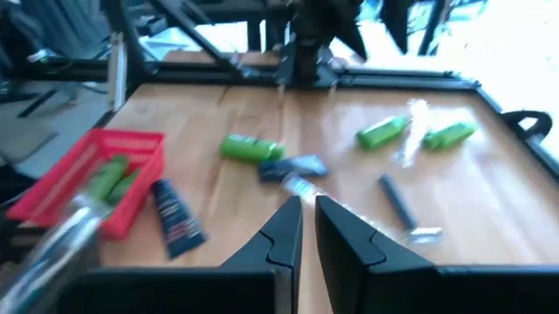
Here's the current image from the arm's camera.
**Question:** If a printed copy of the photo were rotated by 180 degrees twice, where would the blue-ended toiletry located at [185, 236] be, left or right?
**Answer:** left

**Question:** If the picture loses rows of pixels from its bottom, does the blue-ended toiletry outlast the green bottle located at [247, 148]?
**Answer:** no

